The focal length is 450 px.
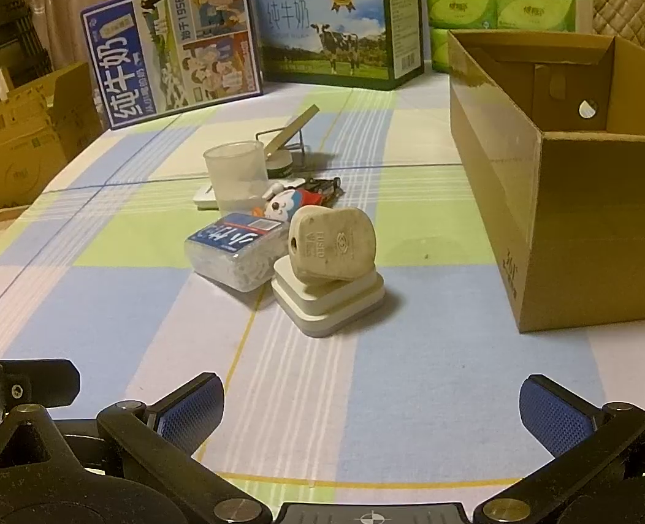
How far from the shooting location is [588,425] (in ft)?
0.276

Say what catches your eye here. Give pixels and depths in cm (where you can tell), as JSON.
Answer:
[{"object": "clear cup", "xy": [232, 176]}, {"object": "floss box", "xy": [235, 252], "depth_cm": 30.2}, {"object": "bench", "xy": [435, 396], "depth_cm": 23.8}, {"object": "open cardboard box", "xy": [618, 212], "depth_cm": 20.3}]

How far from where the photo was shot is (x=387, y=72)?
65.0 cm

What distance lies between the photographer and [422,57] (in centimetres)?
71.5

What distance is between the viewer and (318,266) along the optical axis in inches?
10.34

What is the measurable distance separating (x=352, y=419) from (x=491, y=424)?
74 mm

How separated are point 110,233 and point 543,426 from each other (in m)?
0.445

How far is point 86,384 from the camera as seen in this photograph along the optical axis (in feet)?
0.914

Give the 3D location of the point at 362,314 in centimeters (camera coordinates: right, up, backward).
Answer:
(2.5, -3.4, -29.6)

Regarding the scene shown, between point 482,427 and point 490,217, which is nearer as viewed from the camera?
point 482,427

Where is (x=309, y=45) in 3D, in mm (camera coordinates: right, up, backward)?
(-27, 356, -699)

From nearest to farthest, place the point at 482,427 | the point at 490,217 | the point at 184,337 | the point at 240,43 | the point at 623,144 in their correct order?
the point at 623,144 < the point at 482,427 < the point at 184,337 < the point at 490,217 < the point at 240,43

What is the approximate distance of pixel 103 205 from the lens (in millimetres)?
504

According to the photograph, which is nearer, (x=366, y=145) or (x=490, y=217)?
(x=490, y=217)

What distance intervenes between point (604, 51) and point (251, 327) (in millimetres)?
484

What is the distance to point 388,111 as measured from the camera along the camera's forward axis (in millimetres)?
598

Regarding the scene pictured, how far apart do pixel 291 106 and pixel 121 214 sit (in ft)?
1.032

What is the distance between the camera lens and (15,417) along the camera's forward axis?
0.073 m
